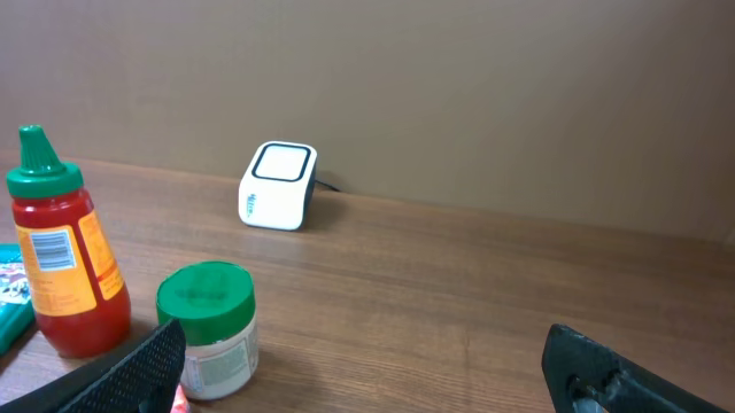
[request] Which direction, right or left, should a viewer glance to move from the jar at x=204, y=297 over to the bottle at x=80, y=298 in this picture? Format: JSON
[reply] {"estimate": "left"}
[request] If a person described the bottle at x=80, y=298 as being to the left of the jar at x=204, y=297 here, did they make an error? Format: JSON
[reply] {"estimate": "no"}
